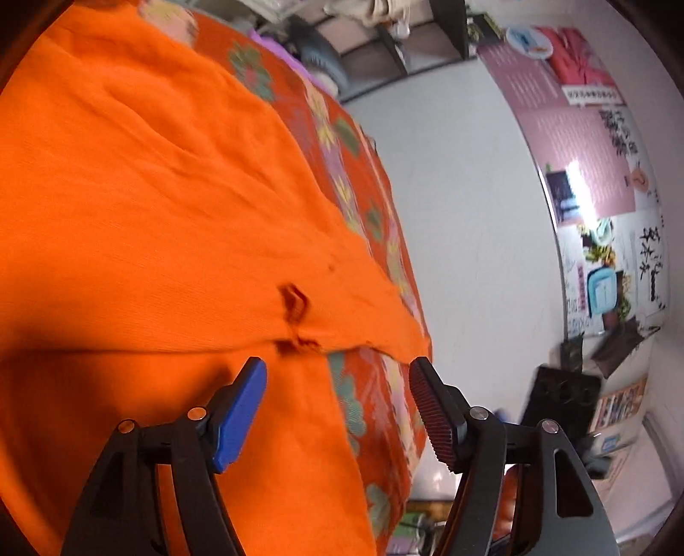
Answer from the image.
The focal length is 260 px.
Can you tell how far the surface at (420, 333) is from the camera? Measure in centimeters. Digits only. 55
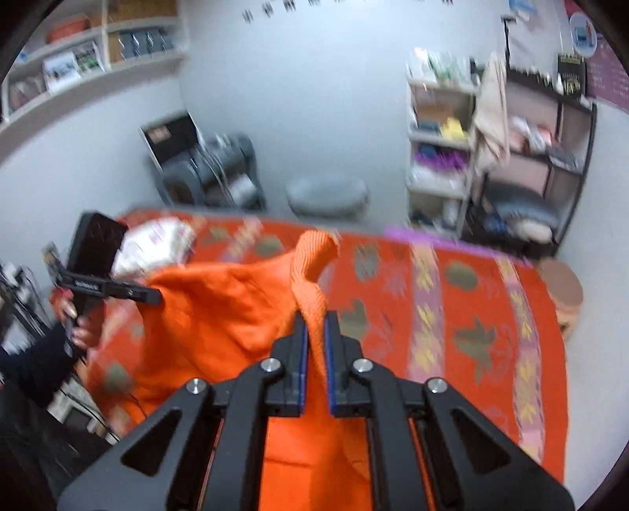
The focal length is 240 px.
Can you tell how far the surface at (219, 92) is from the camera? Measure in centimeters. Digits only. 115
